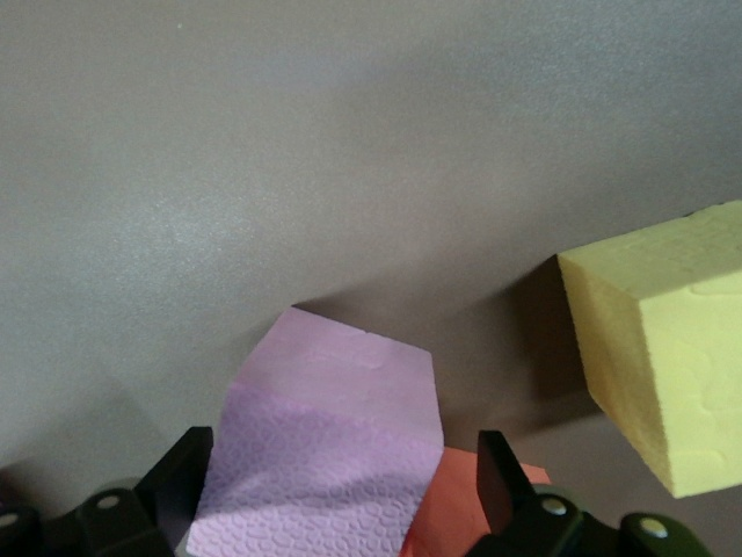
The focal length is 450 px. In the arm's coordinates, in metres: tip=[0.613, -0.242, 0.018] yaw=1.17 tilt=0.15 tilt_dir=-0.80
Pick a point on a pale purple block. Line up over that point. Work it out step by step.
Pale purple block: pixel (328, 451)
Where the gripper would land: (346, 453)
Gap right in the picture ≈ 0.002 m
Gap up in the picture ≈ 0.027 m
Picture right, in the arm's axes = (cos(yaw), sin(yaw)) = (cos(1.17), sin(1.17)) = (0.390, 0.921)
Picture up, in the arm's axes = (-sin(yaw), cos(yaw)) = (-0.921, 0.390)
Move = gap right × picture right + gap up × picture up = 0.002 × (0.390, 0.921) + 0.027 × (-0.921, 0.390) = (-0.024, 0.012) m
Goal = tip + move = (0.613, -0.242) + (-0.024, 0.012) = (0.589, -0.230) m
Length of the move = √((-0.024)² + 0.012²) = 0.027 m
Lined up already (within 0.02 m)? 0.027 ≥ 0.02, so no
